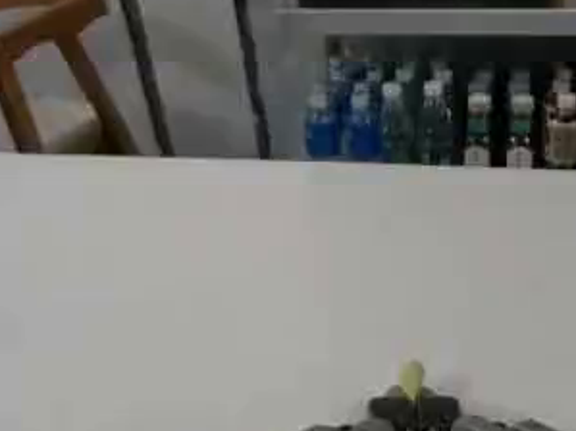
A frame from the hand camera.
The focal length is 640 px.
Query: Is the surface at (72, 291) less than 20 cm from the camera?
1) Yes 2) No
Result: 2
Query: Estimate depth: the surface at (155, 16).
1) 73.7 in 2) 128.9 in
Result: 1
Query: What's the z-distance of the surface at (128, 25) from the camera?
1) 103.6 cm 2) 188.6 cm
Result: 2
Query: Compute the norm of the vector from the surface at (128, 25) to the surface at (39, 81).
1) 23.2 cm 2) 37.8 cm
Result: 2
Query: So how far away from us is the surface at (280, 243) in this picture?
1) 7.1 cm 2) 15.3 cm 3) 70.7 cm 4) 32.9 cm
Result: 4
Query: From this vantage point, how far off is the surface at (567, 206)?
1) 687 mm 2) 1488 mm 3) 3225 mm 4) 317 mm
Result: 4
